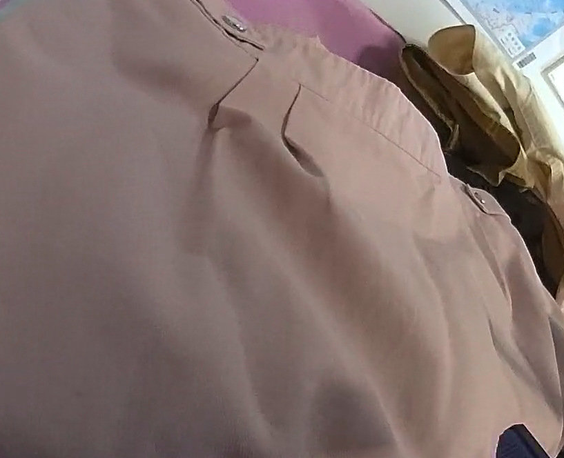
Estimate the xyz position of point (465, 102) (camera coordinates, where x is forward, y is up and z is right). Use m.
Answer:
(0.378, 0.131, 0.173)

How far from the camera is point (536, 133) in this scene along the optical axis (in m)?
0.37

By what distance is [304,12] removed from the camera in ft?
1.28

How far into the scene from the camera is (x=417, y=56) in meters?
0.40

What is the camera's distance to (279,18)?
388mm

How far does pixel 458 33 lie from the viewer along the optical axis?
14.62 inches

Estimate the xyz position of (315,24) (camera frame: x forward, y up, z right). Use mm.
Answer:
(399, 210, 29)

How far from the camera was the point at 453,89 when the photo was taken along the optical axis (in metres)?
0.38

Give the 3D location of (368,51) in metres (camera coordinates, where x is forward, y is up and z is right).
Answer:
(0.427, 0.195, 0.086)

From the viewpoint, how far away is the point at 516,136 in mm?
367

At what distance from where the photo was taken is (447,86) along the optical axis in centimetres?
38.6

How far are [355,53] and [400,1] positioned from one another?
3.14 inches

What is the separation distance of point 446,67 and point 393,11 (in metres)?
0.10

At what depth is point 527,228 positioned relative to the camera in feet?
1.39
